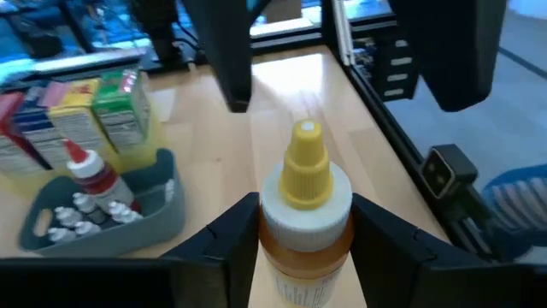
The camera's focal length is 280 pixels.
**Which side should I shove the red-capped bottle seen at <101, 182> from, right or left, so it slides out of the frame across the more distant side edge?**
Left.

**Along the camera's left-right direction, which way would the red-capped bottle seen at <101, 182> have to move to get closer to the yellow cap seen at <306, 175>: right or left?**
Right.

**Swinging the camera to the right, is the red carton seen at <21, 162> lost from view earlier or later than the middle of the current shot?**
Earlier.

